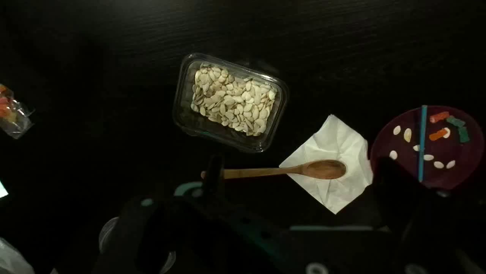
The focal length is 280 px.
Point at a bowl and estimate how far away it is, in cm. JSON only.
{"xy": [193, 123], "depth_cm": 52.2}
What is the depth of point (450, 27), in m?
0.433
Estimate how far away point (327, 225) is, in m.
0.625
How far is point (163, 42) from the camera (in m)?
0.508
